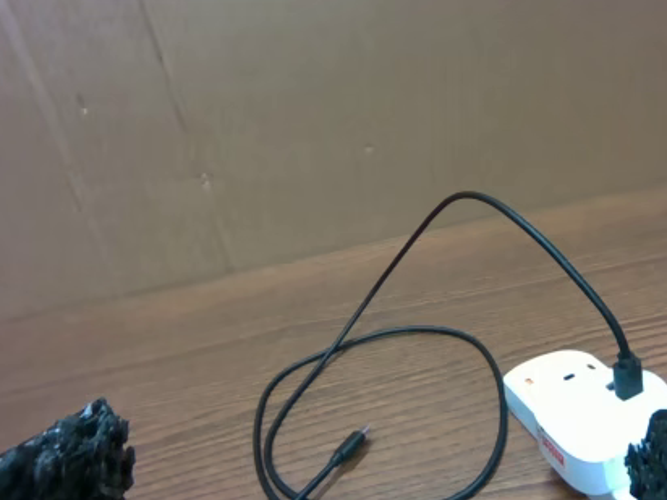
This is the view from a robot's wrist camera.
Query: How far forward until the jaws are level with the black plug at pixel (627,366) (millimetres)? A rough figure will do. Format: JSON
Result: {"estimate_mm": 135}
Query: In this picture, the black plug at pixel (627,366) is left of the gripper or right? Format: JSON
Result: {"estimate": "right"}
